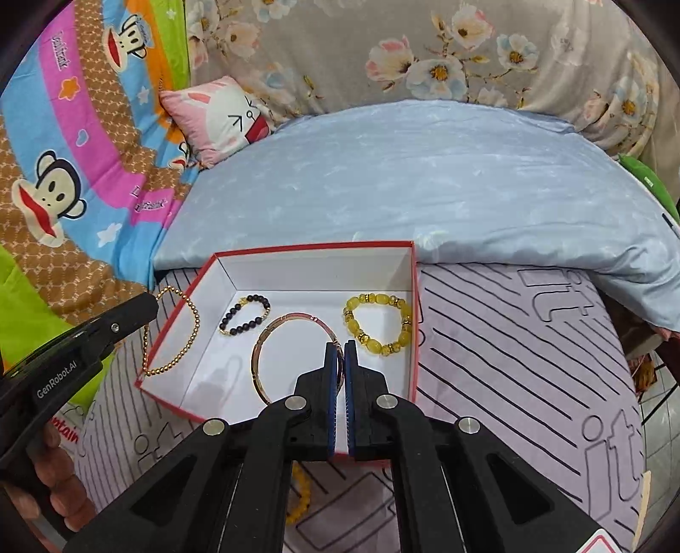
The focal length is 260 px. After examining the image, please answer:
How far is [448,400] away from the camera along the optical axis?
0.187 m

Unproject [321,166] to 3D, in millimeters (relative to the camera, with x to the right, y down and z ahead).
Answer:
(-41, -241, 493)

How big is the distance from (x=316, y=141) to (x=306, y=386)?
71.1 cm

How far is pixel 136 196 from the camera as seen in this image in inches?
17.65

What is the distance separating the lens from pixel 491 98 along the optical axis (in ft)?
2.223

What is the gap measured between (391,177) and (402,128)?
34.3 cm

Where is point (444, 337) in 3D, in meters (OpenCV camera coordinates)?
(0.095, 0.047, 0.228)

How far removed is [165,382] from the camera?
20.7cm

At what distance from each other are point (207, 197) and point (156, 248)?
7.11 inches

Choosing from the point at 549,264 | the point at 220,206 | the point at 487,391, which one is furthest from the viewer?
the point at 220,206

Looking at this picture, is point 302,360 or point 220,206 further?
point 220,206

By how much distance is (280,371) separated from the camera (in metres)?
0.238

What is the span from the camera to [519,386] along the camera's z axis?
0.175 metres

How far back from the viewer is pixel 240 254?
287mm

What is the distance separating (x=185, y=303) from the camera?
0.246 meters

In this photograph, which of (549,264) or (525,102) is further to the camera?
(525,102)

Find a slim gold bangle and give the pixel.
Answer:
(272, 340)

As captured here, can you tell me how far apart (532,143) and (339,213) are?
624mm
